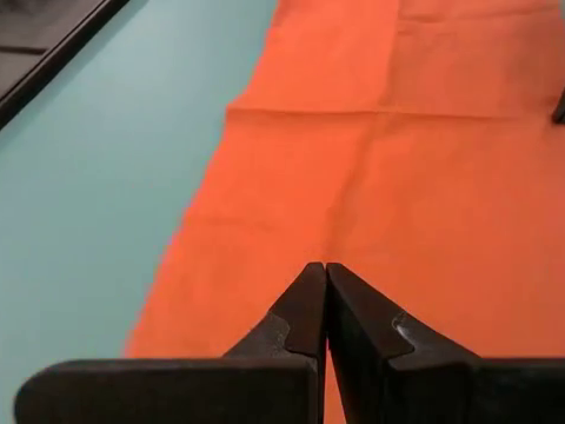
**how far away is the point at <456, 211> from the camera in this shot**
approximately 23.2 cm

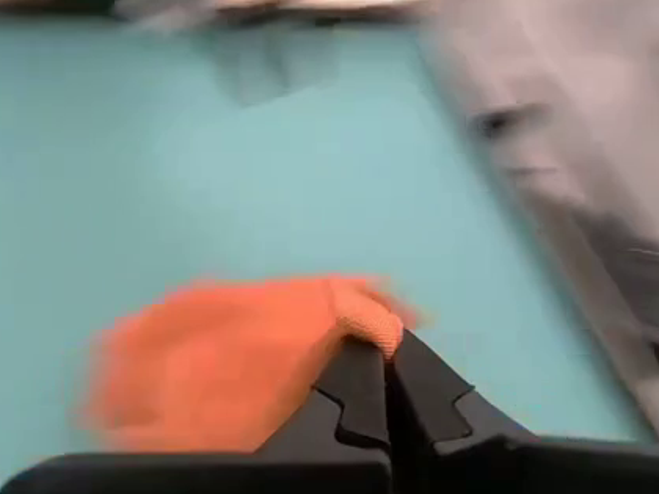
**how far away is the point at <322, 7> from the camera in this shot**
approximately 61.7 cm

